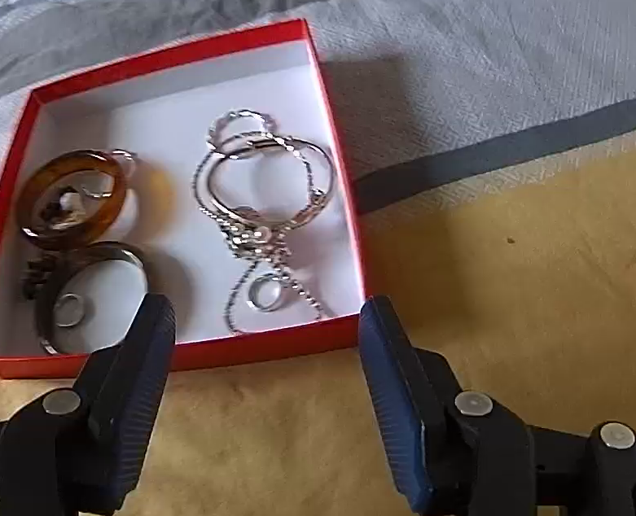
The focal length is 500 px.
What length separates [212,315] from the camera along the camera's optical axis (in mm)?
244

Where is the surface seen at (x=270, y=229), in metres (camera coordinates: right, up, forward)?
(-0.024, 0.015, 0.257)

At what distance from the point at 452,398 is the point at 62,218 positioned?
10.25 inches

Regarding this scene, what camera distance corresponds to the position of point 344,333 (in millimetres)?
208

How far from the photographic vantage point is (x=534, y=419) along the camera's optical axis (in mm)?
190

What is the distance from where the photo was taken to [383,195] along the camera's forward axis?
0.858 feet

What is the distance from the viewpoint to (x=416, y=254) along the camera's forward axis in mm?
240

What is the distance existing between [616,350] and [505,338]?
0.055 m

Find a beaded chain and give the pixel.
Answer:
[256,266]

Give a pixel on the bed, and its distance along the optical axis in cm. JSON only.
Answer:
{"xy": [581, 276], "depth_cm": 21.9}

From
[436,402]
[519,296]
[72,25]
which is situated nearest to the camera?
[436,402]

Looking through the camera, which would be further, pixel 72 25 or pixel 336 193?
pixel 72 25

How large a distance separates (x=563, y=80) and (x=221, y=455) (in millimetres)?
292

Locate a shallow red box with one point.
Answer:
[332, 149]

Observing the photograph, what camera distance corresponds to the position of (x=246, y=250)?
0.258 metres

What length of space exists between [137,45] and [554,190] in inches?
13.13

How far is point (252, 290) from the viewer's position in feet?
0.814

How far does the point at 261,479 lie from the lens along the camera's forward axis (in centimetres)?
19.4

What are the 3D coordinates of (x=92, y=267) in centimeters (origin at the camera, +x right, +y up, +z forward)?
(-12.6, -0.8, 26.4)

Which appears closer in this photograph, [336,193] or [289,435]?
[289,435]
